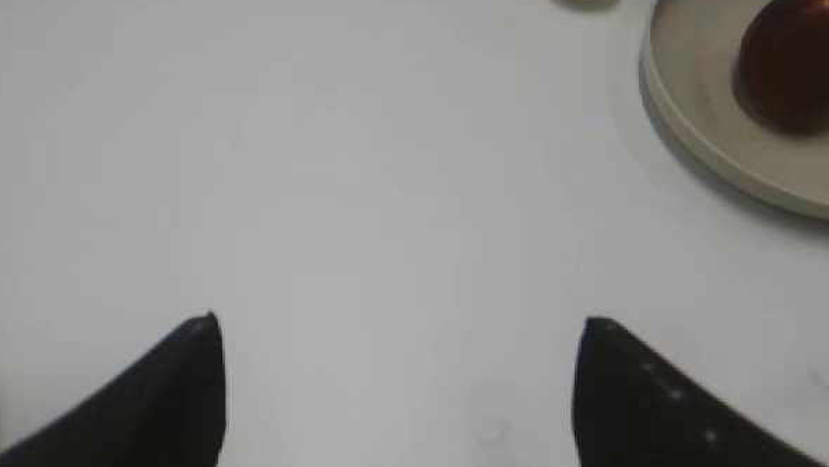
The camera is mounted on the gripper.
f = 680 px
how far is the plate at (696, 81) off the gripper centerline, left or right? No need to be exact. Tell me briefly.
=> Probably 191mm right.
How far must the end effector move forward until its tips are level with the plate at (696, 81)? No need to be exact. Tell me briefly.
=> Around 329mm to go.
